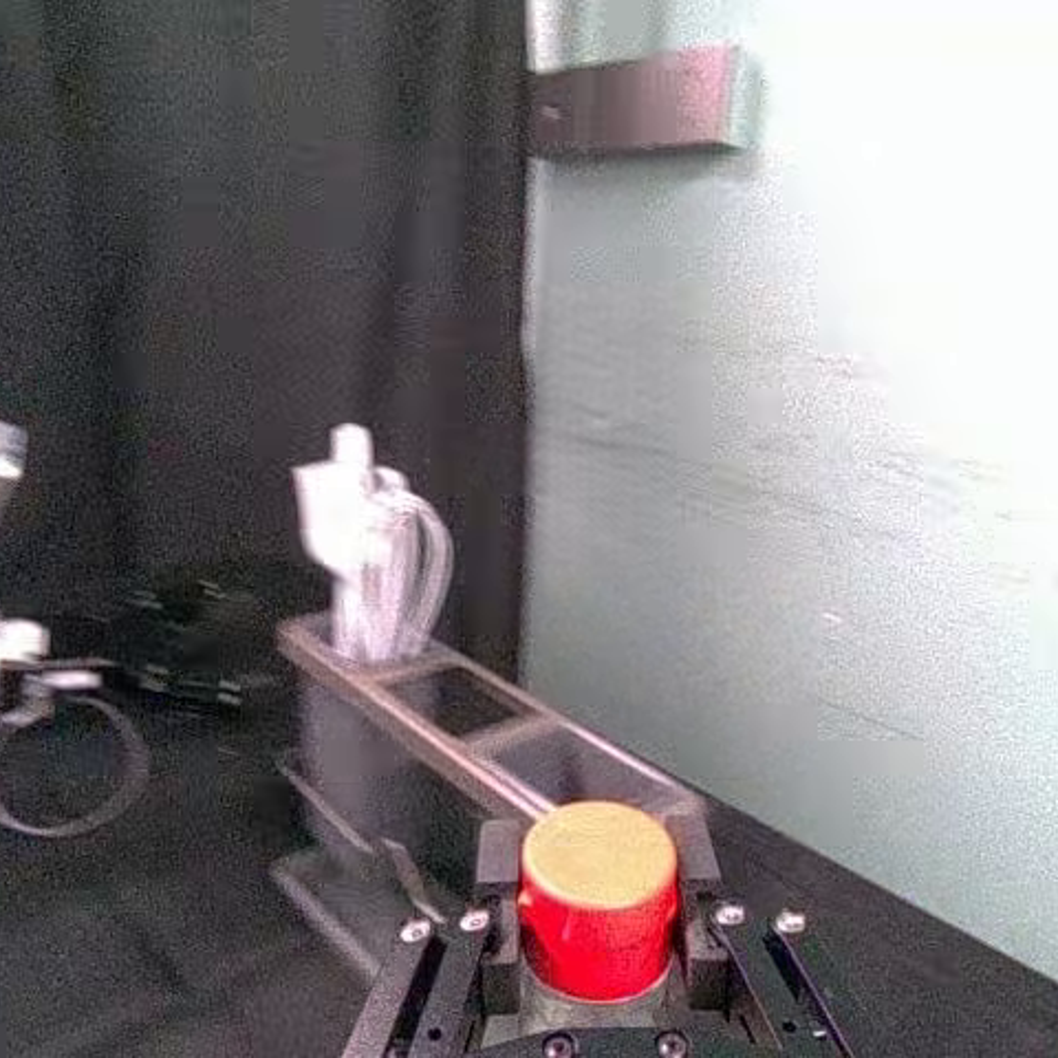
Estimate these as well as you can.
12 mm wide hole, the red cap pass or not
[1] No [2] Yes
[1]

Depth of the red cap from the viewer?
[1] 457 mm [2] 306 mm [3] 137 mm [4] 205 mm
[3]

